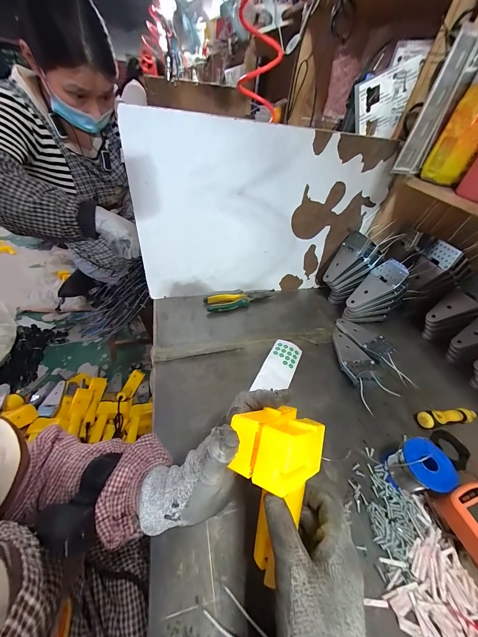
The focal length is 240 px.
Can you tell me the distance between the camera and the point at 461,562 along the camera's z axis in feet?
0.919

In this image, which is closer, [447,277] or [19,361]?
[447,277]

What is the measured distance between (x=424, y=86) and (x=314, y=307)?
455 mm

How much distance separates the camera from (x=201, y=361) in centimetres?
45.8

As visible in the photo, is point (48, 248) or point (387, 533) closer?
point (387, 533)

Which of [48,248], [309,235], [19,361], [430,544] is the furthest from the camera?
[48,248]

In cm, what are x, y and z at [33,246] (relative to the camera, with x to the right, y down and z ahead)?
(-172.1, -60.6, 197.3)

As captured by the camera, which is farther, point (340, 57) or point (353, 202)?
point (340, 57)

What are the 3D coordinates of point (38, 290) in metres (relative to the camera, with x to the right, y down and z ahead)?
(-1.369, -0.191, 1.610)

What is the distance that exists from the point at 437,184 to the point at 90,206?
0.707 m

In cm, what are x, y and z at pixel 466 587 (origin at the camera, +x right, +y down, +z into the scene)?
(26.0, 30.7, 26.8)

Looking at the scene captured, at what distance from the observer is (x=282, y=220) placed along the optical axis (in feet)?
1.670

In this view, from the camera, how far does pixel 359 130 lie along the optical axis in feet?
1.507

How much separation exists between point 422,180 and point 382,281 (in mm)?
203

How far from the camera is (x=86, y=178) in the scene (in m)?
0.727

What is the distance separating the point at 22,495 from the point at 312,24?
3.866 feet

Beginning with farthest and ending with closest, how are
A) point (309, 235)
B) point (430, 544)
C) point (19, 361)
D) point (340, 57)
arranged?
point (19, 361)
point (340, 57)
point (309, 235)
point (430, 544)

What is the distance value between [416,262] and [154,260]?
604 millimetres

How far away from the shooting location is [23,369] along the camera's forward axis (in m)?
1.193

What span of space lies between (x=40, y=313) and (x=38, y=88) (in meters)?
1.287

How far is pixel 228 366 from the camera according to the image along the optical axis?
1.502ft

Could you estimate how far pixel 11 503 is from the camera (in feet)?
0.862

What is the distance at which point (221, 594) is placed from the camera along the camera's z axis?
254mm
